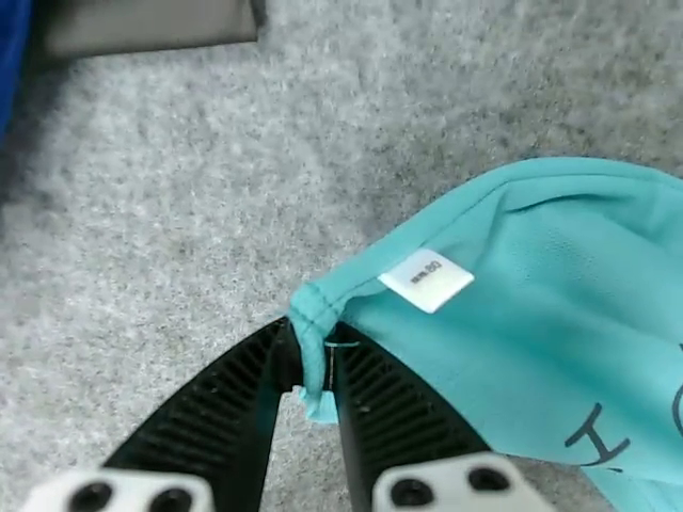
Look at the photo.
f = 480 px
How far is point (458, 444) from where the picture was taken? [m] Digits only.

0.083

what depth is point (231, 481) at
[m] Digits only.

0.078

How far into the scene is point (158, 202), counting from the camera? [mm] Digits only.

161

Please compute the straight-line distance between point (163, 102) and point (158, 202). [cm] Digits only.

3.2

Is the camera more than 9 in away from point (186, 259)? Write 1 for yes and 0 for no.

0

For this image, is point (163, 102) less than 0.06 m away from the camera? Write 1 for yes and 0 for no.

0

